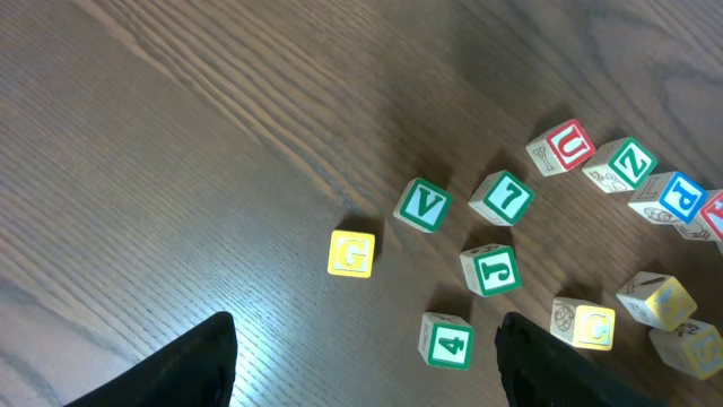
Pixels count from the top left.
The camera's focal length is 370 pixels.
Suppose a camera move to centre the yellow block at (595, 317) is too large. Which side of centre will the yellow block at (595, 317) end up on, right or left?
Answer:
left
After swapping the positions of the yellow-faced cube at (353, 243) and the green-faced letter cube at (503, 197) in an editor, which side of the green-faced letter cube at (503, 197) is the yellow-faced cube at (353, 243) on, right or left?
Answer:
right
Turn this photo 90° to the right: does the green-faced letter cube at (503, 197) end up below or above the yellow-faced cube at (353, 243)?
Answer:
below
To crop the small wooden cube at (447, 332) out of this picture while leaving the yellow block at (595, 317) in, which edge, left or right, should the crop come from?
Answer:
left
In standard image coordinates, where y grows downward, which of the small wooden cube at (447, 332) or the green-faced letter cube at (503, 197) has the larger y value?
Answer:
the small wooden cube
